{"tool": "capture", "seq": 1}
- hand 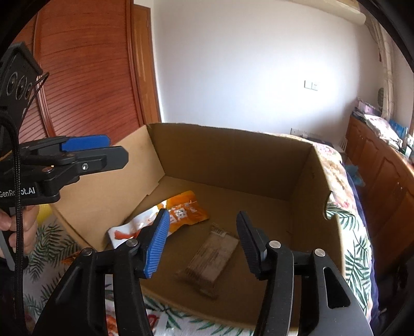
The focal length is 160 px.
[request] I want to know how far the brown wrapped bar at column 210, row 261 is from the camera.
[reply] 17.9 centimetres
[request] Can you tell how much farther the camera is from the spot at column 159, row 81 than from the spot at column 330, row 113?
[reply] 58.5 centimetres
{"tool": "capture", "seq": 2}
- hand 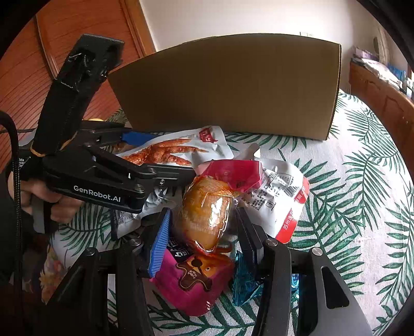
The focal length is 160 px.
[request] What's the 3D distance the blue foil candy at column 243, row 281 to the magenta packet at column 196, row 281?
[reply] 2.9 centimetres
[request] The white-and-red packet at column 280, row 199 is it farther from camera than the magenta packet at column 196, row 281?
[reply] yes
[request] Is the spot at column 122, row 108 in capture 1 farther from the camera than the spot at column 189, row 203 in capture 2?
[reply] yes
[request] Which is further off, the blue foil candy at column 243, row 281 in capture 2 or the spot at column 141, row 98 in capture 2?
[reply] the spot at column 141, row 98 in capture 2
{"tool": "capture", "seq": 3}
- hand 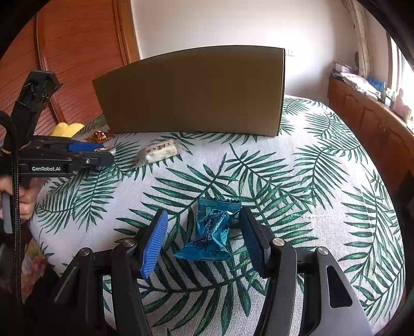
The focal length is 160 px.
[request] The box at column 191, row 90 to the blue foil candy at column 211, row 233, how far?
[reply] 17.1 centimetres
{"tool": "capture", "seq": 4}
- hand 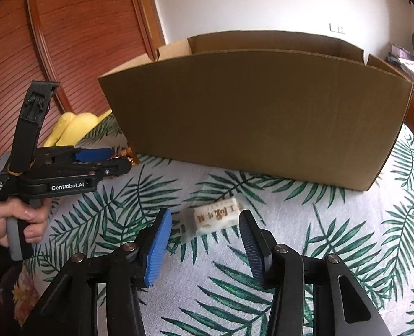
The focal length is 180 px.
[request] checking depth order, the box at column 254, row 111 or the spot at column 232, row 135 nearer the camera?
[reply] the box at column 254, row 111
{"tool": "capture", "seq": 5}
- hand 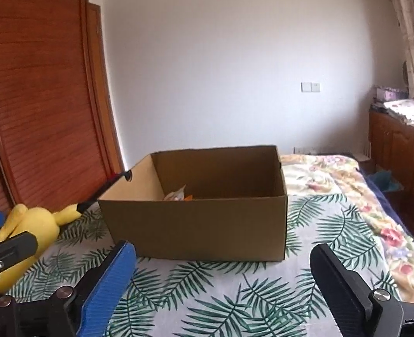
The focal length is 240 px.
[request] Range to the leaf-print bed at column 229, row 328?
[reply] 25.4 centimetres
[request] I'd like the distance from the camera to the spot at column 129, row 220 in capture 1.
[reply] 25.8 centimetres
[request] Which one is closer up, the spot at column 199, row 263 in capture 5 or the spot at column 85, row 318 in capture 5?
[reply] the spot at column 85, row 318 in capture 5
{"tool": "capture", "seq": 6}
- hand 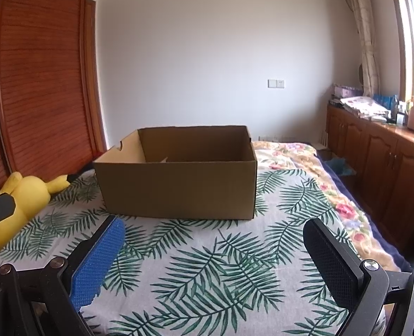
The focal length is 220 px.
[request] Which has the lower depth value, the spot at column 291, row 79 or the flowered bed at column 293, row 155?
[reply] the flowered bed at column 293, row 155
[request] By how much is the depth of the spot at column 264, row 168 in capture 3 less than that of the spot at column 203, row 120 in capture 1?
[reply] 187.9 centimetres
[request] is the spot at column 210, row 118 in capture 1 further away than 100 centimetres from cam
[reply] yes
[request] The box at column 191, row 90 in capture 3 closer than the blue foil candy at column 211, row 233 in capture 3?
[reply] no
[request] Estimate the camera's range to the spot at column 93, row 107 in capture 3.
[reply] 79.4 centimetres
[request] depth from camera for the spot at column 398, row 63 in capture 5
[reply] 156.7 centimetres
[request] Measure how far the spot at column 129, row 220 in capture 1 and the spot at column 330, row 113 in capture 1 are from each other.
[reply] 207.2 centimetres
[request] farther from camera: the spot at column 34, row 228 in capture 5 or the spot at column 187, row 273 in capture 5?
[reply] the spot at column 34, row 228 in capture 5
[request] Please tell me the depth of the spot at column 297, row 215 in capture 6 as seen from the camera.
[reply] 39.5 centimetres
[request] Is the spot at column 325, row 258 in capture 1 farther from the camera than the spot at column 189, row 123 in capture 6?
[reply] no
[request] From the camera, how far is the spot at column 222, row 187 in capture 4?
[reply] 18.1 centimetres
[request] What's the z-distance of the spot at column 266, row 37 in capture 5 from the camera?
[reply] 181.3 centimetres
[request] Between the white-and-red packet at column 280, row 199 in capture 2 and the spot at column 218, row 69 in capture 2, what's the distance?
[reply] 13.5 centimetres
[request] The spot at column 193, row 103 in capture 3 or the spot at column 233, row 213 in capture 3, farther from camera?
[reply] the spot at column 193, row 103 in capture 3
